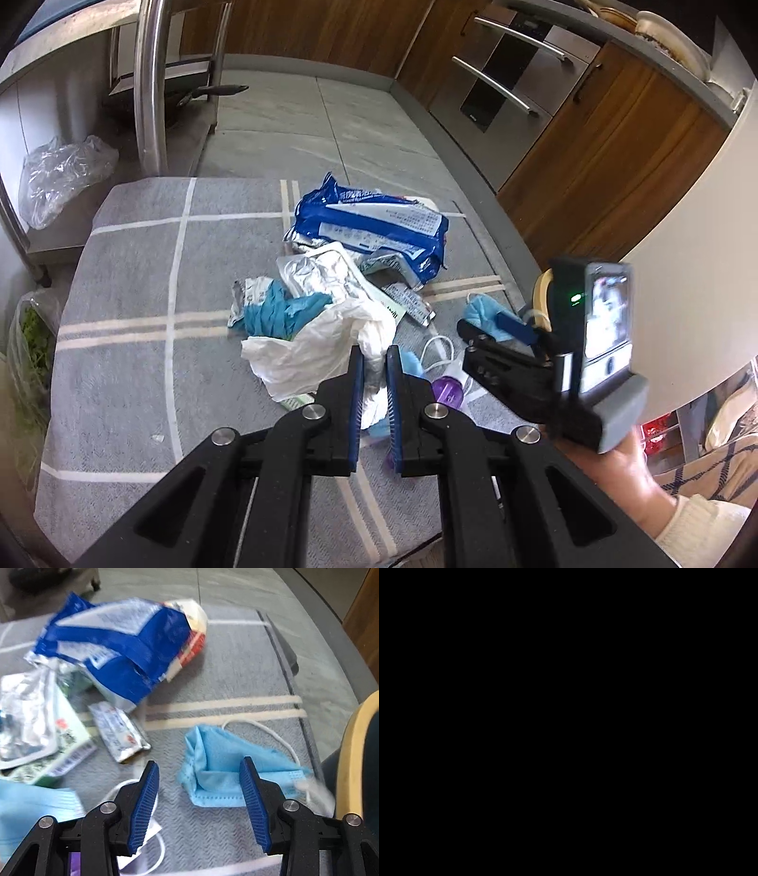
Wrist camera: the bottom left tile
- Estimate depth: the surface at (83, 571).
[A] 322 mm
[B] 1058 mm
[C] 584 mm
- C
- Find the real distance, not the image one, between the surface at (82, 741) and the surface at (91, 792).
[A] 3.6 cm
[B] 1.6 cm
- A
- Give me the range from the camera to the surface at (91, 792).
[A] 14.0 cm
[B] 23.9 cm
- A
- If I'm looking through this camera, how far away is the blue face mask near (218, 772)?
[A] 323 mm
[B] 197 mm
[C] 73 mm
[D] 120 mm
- D
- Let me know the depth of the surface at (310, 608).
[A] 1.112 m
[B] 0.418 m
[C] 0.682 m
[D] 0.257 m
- C
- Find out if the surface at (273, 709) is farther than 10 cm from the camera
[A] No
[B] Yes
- B
